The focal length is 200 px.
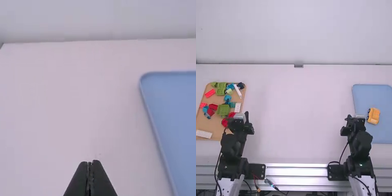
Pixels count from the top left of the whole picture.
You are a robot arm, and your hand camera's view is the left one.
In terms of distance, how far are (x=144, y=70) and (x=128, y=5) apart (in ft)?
0.605

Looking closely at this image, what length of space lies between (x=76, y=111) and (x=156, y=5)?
35.1cm

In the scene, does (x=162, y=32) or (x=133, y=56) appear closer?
(x=133, y=56)

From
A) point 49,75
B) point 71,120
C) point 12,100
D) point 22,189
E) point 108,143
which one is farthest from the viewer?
point 49,75

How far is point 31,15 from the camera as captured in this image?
19.53 inches

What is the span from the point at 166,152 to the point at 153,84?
14.8 cm

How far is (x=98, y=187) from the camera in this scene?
67 millimetres

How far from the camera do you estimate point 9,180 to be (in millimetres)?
243

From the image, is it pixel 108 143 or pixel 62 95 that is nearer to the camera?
pixel 108 143

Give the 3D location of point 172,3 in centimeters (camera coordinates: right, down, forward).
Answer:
(18.4, -23.3, 50.0)

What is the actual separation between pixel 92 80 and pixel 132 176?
0.205 meters

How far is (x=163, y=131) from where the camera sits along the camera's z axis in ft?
0.993

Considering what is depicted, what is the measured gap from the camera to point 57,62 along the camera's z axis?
1.466 ft

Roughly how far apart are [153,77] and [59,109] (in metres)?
0.195

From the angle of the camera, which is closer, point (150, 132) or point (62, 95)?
point (150, 132)

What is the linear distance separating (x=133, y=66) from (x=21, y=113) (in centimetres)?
25.0

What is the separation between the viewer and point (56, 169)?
0.255 m

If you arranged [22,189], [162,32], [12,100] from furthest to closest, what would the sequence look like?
[162,32], [12,100], [22,189]

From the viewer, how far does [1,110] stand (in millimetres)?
333

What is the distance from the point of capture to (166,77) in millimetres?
403

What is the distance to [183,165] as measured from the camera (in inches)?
10.28

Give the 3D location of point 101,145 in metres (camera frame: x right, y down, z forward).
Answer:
(0.005, 0.068, 0.284)

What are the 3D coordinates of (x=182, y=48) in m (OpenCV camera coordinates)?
(0.207, -0.121, 0.499)
